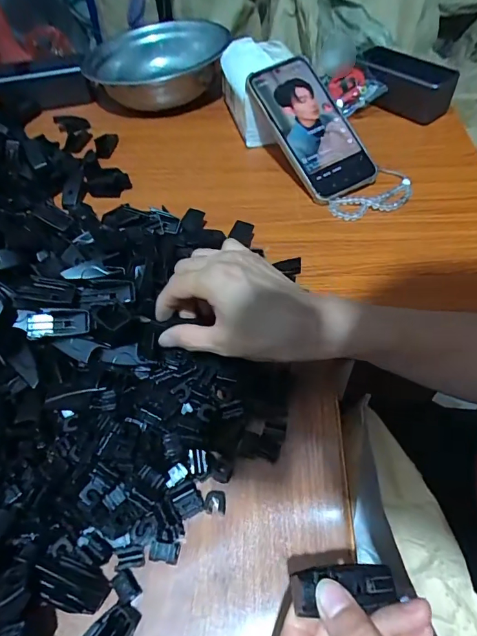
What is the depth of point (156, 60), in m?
0.581
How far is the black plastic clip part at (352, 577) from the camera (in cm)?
20.1
